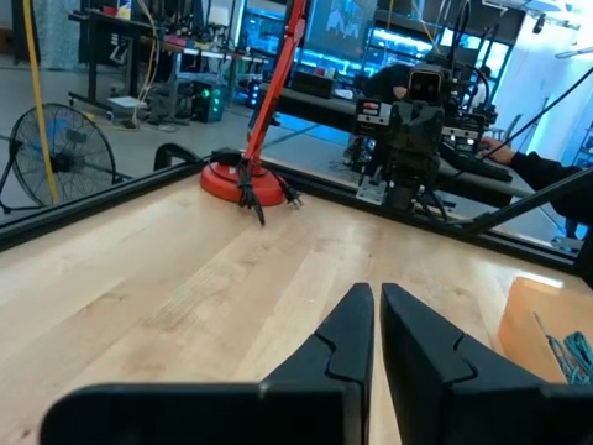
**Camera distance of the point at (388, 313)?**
~8.9 centimeters

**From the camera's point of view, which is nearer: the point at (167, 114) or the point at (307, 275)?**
the point at (307, 275)

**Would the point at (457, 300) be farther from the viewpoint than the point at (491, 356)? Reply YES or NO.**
YES

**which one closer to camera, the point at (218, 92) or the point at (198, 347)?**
the point at (198, 347)

